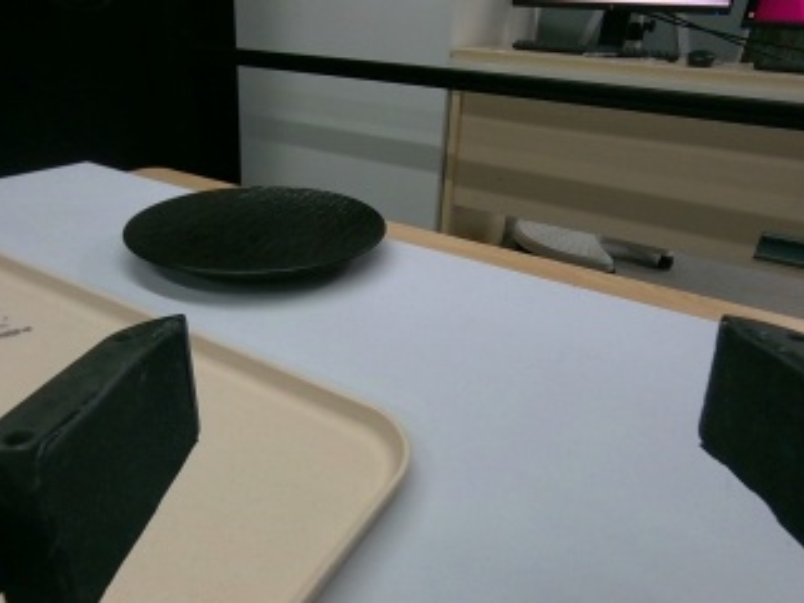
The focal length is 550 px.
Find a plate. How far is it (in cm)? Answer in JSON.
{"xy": [252, 232], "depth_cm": 47.0}
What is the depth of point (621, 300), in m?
0.409
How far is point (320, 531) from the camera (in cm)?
20.9
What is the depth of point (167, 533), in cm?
20.5
